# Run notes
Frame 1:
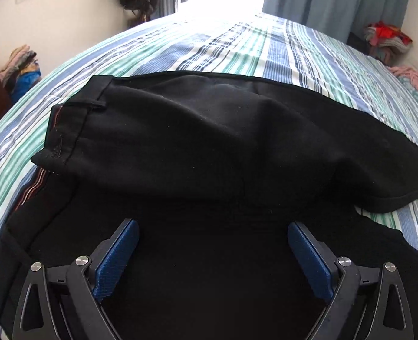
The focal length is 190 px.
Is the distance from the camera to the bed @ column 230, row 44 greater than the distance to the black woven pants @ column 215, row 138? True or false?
true

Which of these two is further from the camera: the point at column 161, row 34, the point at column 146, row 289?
the point at column 161, row 34

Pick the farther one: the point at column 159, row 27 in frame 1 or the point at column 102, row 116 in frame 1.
the point at column 159, row 27 in frame 1

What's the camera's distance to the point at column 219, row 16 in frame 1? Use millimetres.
661 millimetres

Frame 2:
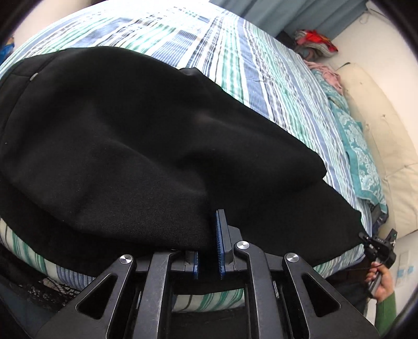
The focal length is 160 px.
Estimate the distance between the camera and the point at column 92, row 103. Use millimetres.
117 millimetres

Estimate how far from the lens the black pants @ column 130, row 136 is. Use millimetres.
129 millimetres

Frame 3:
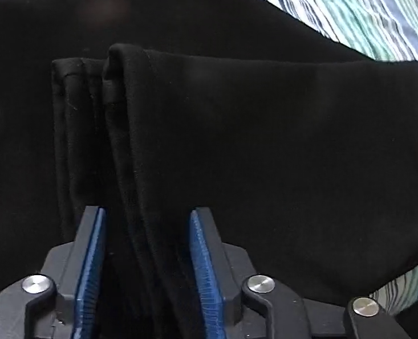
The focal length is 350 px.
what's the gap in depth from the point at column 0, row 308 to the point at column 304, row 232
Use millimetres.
115 millimetres

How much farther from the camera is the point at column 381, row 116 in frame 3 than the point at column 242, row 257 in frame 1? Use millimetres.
127 millimetres

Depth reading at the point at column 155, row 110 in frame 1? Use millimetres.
128 millimetres

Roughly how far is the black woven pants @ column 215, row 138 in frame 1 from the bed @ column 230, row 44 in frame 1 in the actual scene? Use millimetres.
370 millimetres

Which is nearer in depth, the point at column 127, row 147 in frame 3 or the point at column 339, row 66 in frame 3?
the point at column 127, row 147 in frame 3

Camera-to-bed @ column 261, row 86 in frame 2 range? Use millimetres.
355 millimetres

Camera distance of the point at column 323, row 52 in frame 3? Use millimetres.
230 millimetres

